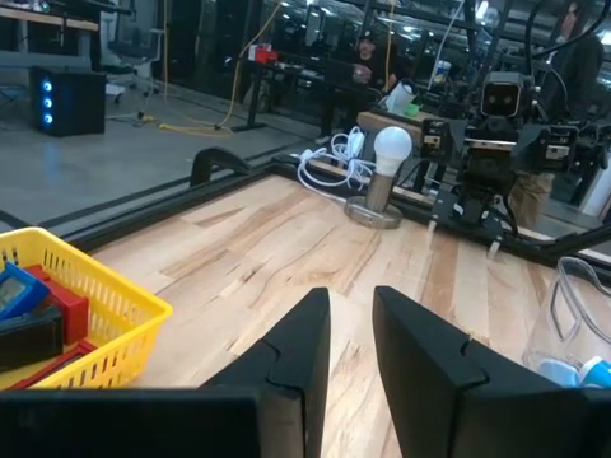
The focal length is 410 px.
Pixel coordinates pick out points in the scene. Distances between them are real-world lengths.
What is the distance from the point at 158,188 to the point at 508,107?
2.77m

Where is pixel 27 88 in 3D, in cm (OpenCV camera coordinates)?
(-241.9, -122.5, 363.7)

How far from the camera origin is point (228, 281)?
0.43m

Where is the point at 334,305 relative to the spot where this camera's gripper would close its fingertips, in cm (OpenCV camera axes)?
(1.7, 6.1, 32.2)

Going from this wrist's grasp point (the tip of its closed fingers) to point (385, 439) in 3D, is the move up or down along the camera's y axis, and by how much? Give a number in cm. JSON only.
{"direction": "down", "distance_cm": 12.9}

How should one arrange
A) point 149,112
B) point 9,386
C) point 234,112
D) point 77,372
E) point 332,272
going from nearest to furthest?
point 77,372 → point 9,386 → point 332,272 → point 149,112 → point 234,112

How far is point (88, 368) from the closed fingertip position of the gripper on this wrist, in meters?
0.19

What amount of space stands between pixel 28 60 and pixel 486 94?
3.91 m

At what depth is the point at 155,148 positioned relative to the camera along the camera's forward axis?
3.76 m

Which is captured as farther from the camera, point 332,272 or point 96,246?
point 332,272

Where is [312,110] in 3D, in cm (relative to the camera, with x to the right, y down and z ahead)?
(8.5, -139.2, 483.0)

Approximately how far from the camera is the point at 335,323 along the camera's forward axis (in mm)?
402

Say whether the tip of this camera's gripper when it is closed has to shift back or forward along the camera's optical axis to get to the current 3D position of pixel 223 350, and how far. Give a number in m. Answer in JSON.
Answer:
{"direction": "forward", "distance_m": 0.228}

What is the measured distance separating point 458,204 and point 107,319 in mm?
606

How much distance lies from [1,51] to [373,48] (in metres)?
3.10

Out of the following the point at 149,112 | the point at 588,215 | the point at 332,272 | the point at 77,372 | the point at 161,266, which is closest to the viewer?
the point at 77,372

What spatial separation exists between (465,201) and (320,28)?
4.09 metres

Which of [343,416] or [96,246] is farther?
[96,246]

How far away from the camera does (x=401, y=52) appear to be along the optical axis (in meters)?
3.85

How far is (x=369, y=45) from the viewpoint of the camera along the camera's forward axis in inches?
156.96

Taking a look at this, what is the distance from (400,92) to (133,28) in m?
3.69

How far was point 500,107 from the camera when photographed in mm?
518

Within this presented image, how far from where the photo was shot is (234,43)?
4902 millimetres

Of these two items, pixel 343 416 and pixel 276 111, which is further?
pixel 276 111

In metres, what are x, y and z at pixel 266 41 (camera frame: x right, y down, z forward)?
(-0.429, -2.088, 4.598)

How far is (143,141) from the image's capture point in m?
3.83

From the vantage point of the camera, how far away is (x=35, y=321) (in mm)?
272
